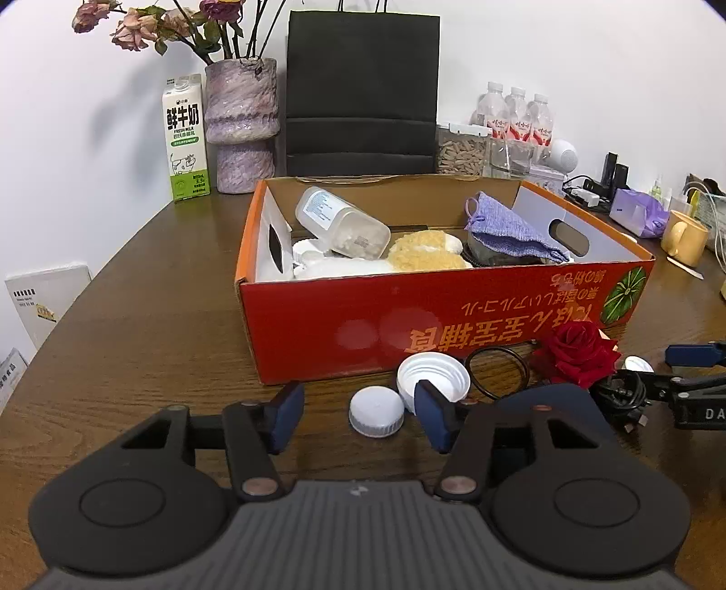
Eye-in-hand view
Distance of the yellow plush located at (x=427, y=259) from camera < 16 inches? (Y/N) Y
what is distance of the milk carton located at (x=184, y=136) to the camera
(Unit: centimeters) Looking through the camera, the milk carton located at (x=184, y=136) is about 49.9 centimeters away.
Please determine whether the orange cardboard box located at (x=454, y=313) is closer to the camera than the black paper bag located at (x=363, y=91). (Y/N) Y
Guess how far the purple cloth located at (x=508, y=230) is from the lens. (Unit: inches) The range from the camera to the purple cloth located at (x=508, y=230) is 10.7 inches.
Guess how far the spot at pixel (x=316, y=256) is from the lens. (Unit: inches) The distance from the camera to the spot at pixel (x=316, y=256) is 12.3 inches.
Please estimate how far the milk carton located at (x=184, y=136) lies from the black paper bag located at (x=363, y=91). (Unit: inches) The real-world distance between the milk carton located at (x=184, y=136) and the black paper bag located at (x=363, y=91) is approximately 12.9 inches.
